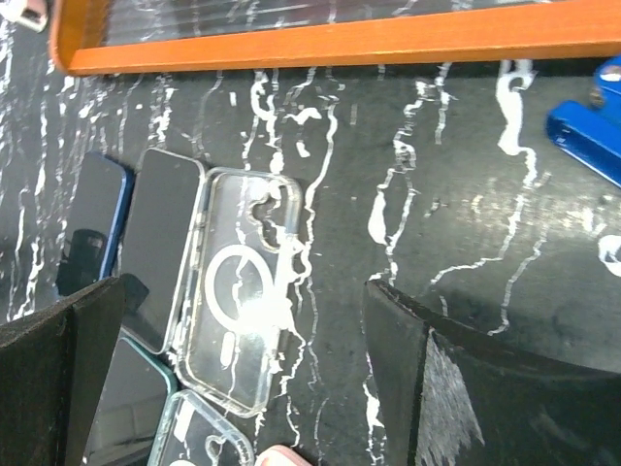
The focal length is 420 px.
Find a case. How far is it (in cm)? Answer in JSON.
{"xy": [237, 316], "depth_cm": 27.6}
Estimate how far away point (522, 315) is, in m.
0.183
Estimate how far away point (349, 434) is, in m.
0.228
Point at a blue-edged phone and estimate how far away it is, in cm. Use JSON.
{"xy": [140, 382], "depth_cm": 32.6}
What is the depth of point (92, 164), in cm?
37.1
